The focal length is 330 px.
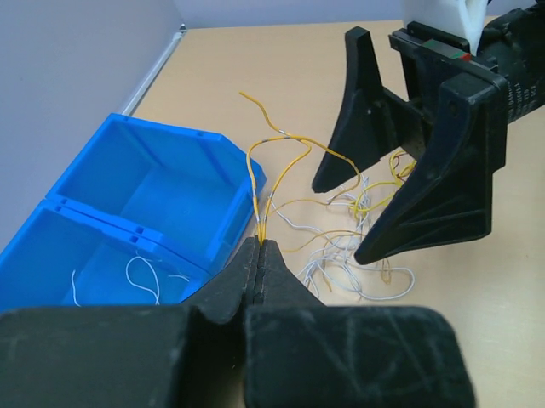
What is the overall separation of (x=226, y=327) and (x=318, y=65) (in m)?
0.62

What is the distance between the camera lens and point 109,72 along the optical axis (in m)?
0.63

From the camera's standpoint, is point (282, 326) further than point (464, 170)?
No

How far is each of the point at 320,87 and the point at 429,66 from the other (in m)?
0.41

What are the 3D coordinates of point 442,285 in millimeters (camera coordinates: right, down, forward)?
(185, 84, 365)

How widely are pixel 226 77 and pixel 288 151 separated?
0.778 ft

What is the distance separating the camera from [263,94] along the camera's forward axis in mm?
589

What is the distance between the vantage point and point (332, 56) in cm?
59.3

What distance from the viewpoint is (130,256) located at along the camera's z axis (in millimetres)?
485

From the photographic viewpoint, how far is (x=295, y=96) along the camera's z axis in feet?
1.86

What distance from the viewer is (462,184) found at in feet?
0.59

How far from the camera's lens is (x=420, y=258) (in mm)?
385

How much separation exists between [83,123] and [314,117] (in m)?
0.42

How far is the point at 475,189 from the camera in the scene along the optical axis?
175 mm

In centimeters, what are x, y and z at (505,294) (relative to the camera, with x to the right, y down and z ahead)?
(24.1, 9.0, 34.5)

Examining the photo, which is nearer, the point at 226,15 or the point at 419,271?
the point at 419,271

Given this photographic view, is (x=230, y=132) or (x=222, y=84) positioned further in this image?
(x=222, y=84)

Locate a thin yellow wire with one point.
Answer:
[253, 177]
